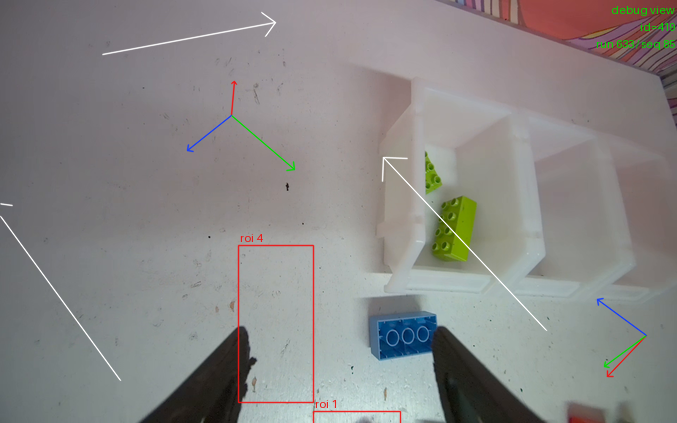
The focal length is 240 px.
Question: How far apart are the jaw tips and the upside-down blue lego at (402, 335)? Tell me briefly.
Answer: The gap is 153mm.

